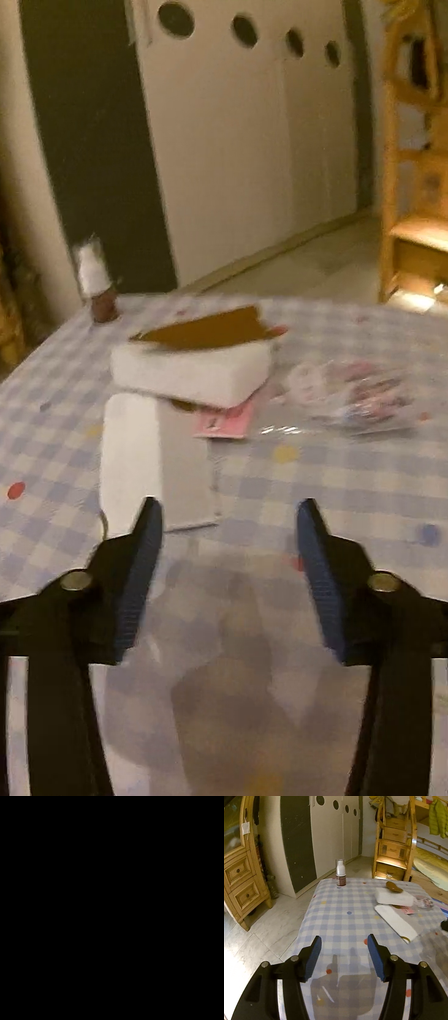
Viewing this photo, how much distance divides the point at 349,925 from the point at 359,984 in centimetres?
12.6

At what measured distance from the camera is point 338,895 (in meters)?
0.320

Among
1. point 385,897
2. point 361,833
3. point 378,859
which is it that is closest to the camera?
point 385,897

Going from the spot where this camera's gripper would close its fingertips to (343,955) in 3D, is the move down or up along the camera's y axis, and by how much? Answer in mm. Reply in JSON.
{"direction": "down", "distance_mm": 42}

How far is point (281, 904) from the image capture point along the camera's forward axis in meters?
1.055

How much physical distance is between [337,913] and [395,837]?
1931mm

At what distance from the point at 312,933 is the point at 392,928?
0.176 metres

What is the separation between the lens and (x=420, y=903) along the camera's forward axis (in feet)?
0.836

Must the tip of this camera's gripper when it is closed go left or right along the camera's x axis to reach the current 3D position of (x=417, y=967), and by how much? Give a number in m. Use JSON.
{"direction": "right", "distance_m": 0.054}

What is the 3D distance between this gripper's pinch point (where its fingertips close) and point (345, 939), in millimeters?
75

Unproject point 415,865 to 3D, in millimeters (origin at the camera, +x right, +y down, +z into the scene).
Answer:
(919, -516, 908)

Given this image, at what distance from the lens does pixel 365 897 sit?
30.5 centimetres

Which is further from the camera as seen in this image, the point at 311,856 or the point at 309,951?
the point at 311,856

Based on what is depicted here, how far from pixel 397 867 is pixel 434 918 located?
1.234 metres

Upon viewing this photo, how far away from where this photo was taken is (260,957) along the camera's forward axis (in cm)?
58.7

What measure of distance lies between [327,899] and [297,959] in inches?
9.74

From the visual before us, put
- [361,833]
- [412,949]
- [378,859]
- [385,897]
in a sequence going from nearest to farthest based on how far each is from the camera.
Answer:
1. [412,949]
2. [385,897]
3. [378,859]
4. [361,833]

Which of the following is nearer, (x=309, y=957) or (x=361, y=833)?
(x=309, y=957)

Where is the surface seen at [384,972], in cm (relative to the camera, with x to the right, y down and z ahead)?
(3.4, 4.6, 6.1)

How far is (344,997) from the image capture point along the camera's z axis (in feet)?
0.379

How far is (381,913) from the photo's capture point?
24.5cm

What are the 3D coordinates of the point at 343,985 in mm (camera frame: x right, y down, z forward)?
(9, 119, 131)

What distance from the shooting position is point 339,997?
0.116 meters

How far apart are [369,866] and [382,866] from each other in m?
0.553

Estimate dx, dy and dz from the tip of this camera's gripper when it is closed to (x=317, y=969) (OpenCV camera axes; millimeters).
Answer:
(-43, 62, 27)

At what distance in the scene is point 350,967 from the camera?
15.4 centimetres

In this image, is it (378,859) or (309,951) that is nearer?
(309,951)
